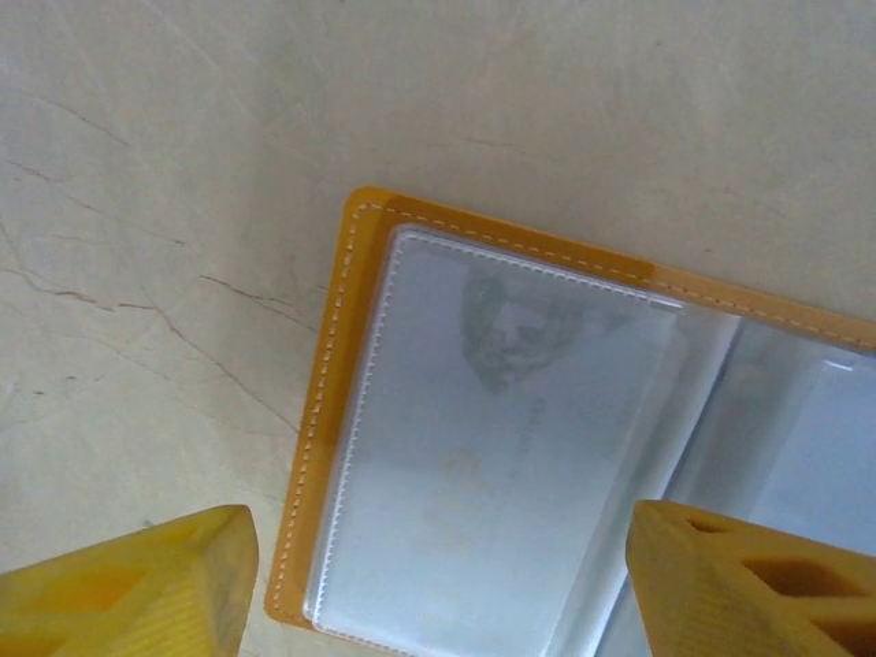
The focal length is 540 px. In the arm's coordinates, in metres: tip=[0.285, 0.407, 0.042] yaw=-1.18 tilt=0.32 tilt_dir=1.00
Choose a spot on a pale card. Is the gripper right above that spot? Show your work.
Pale card: at (479, 459)
Spot straight below the gripper: (457, 482)
Gap right in the picture ≈ 0.005 m
Gap up in the picture ≈ 0.006 m
Picture right, in the arm's axes = (cos(yaw), sin(yaw)) = (cos(-1.18), sin(-1.18)) = (0.381, -0.925)
Picture up, in the arm's axes = (-sin(yaw), cos(yaw)) = (0.925, 0.381)
Move = gap right × picture right + gap up × picture up = 0.005 × (0.381, -0.925) + 0.006 × (0.925, 0.381) = (0.007, -0.002) m
Goal = tip + move = (0.285, 0.407) + (0.007, -0.002) = (0.292, 0.405) m
Length of the move = √(0.007² + (-0.002)²) = 0.007 m
Lined up (within 0.02 m)? 0.007 < 0.02, so yes
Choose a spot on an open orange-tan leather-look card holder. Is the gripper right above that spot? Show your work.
Open orange-tan leather-look card holder: at (322, 411)
Spot straight below the gripper: (457, 482)
Gap right in the picture ≈ -0.032 m
Gap up in the picture ≈ 0.012 m
Picture right, in the arm's axes = (cos(yaw), sin(yaw)) = (cos(-1.18), sin(-1.18)) = (0.381, -0.925)
Picture up, in the arm's axes = (-sin(yaw), cos(yaw)) = (0.925, 0.381)
Move = gap right × picture right + gap up × picture up = -0.032 × (0.381, -0.925) + 0.012 × (0.925, 0.381) = (-0.001, 0.034) m
Goal = tip + move = (0.285, 0.407) + (-0.001, 0.034) = (0.284, 0.441) m
Length of the move = √((-0.001)² + 0.034²) = 0.034 m
Lined up (within 0.02 m)? 0.034 ≥ 0.02, so no
